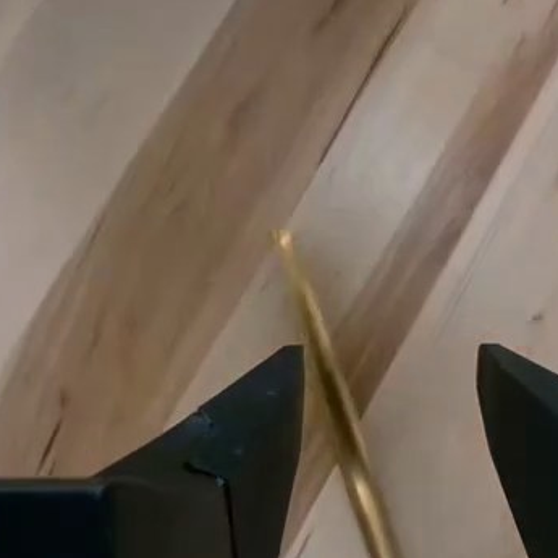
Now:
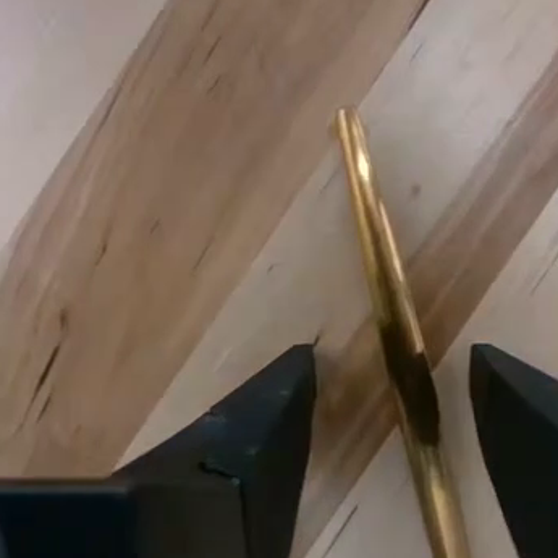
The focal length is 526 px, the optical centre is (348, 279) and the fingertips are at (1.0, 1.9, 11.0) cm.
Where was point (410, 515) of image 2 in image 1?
[353, 544]
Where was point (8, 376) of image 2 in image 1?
[20, 445]
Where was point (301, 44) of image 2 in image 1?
[241, 175]
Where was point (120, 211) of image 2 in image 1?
[107, 311]
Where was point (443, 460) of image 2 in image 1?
[378, 496]
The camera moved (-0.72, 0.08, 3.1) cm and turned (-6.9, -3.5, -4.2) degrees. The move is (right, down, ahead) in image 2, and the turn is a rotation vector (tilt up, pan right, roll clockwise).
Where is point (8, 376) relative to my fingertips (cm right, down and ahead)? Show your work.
Same point in image 1: (20, 445)
Lens distortion: small
With the camera's turn undone = (20, 445) rotated by (6.9, 3.5, 4.2) degrees = (63, 352)
Parallax in x = 63 − 8 = 55 px
Pixels from centre = 63 − 348 = -285 px
Depth = (focal length × move right − pixels from centre × move ahead) ÷ parallax = (526 × (-0.72) − (-285) × 3.1) ÷ 55 = (-378.72 − (-883.5)) ÷ 55 = 504.78 ÷ 55 = 9.2 cm
Right of the camera = (x − centre x) × depth ÷ focal length = (8 − 348) × 9.2 ÷ 526 = -5.9 cm
Down from the camera = (y − centre y) × depth ÷ focal length = (376 − 279) × 9.2 ÷ 526 = 1.7 cm
From the fingertips = (right, down, depth) − fingertips = (-5.9, 1.7, 9.2) − (1.0, 1.9, 11.0) = (-6.9, -0.2, -1.8) cm
Would the fingertips close on that exact spot? no
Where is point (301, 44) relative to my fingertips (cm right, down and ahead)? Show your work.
Same point in image 1: (241, 175)
Lens distortion: small
With the camera's turn undone = (241, 175) rotated by (6.9, 3.5, 4.2) degrees = (282, 102)
Parallax in y = 102 − 44 = 58 px
Pixels from centre = 102 − 279 = -177 px
Depth = (focal length × move down − pixels from centre × move ahead) ÷ parallax = (526 × 0.08 − (-177) × 3.1) ÷ 58 = (42.08 − (-548.7)) ÷ 58 = 590.78 ÷ 58 = 10.2 cm
Right of the camera = (x − centre x) × depth ÷ focal length = (301 − 348) × 10.2 ÷ 526 = -0.9 cm
Down from the camera = (y − centre y) × depth ÷ focal length = (44 − 279) × 10.2 ÷ 526 = -4.6 cm
From the fingertips = (right, down, depth) − fingertips = (-0.9, -4.6, 10.2) − (1.0, 1.9, 11.0) = (-1.9, -6.5, -0.8) cm
Would the fingertips close on that exact spot? no
